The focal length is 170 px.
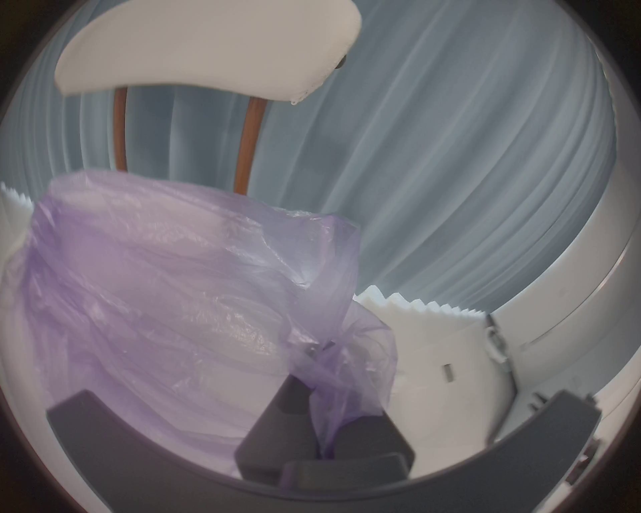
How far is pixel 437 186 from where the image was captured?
1.579 ft

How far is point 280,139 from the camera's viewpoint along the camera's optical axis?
349 mm

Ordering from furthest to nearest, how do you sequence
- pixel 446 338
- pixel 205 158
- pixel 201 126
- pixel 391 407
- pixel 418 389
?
pixel 446 338 > pixel 418 389 > pixel 391 407 > pixel 205 158 > pixel 201 126

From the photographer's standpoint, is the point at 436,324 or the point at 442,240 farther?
the point at 436,324

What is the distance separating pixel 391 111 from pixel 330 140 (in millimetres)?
183

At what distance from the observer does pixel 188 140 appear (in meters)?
0.290

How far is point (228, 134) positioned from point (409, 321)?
1196 mm

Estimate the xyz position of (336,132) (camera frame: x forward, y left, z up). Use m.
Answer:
(0.358, -0.040, 0.297)

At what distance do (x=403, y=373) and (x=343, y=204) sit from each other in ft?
2.640

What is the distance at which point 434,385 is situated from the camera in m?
0.692

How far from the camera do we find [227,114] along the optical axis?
1.062 feet

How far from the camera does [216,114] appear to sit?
30.6 cm

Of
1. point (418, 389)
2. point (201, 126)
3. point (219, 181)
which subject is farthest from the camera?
point (418, 389)

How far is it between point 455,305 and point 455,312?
17.8 centimetres

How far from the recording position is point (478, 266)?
2.558 ft

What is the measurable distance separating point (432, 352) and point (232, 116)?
4.559 ft

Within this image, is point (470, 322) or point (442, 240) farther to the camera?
point (470, 322)

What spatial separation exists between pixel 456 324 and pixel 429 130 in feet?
4.894

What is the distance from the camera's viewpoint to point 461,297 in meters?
1.063

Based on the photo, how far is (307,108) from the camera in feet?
1.069

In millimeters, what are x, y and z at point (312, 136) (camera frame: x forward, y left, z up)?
(395, 18, 314)

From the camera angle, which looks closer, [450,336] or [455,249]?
[455,249]

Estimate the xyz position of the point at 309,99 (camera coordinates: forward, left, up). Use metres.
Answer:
(0.309, 0.024, 0.358)
